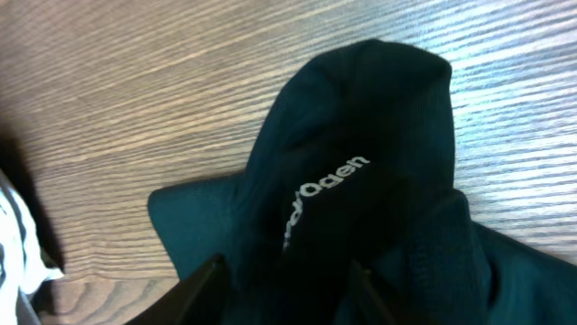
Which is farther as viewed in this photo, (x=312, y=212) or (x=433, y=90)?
(x=433, y=90)

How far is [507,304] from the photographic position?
122mm

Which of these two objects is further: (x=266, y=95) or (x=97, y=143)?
(x=97, y=143)

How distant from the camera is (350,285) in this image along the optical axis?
9.1 cm

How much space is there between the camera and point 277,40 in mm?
157

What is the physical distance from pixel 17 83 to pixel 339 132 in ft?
0.801

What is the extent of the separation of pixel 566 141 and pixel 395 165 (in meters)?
0.078

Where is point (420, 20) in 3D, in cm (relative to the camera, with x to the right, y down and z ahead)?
(6.1, -6.6, 13.7)

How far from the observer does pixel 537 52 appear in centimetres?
12.5

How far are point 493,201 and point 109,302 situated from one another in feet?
0.843

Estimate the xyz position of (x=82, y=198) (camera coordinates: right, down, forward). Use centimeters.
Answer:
(-14.8, 2.6, 21.3)

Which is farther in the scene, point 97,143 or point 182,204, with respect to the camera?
point 97,143

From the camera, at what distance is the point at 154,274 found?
0.662 feet

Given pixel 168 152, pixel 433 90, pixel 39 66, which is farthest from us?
pixel 39 66

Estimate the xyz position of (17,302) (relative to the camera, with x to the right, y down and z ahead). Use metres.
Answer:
(-0.188, 0.097, 0.205)

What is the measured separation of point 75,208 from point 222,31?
16.8cm

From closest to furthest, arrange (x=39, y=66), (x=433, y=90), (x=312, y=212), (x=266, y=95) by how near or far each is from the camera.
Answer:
(x=312, y=212)
(x=433, y=90)
(x=266, y=95)
(x=39, y=66)

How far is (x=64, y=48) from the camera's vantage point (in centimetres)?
20.1

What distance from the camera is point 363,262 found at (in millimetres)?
87

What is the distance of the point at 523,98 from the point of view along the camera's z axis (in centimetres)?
12.9

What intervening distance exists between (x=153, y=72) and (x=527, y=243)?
0.721ft

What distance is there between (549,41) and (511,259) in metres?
0.094

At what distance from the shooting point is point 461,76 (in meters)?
0.135
